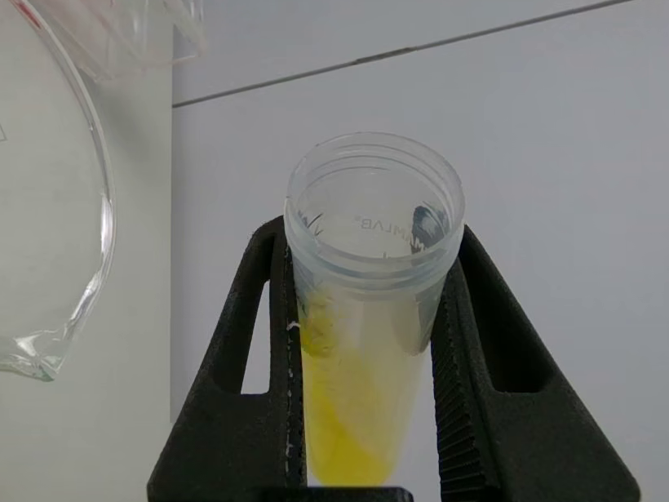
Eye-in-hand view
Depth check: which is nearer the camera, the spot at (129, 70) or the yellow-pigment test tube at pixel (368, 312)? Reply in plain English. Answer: Looking at the spot at (129, 70) and the yellow-pigment test tube at pixel (368, 312), what sits nearer the lens is the yellow-pigment test tube at pixel (368, 312).
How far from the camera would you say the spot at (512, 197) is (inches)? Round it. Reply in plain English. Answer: Looking through the camera, the spot at (512, 197) is about 14 in away.
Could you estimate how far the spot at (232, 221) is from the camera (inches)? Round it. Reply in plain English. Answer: In camera coordinates, the spot at (232, 221) has a depth of 16 in.
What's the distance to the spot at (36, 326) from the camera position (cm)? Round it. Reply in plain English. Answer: The spot at (36, 326) appears at a camera distance of 11 cm.
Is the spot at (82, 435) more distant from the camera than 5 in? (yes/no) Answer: Yes
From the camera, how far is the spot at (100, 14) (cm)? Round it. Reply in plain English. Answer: The camera is separated from the spot at (100, 14) by 28 cm.
